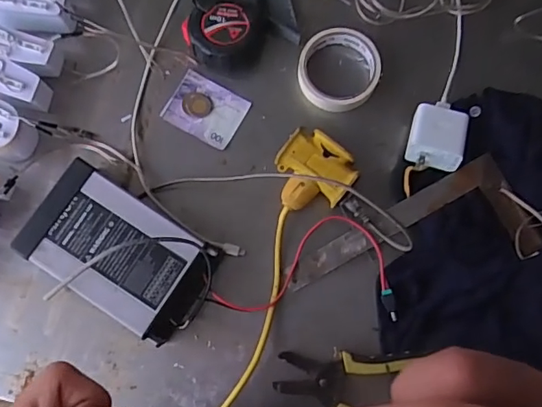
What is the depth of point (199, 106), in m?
0.588
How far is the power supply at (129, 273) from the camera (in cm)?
52.8
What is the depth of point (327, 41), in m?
0.570
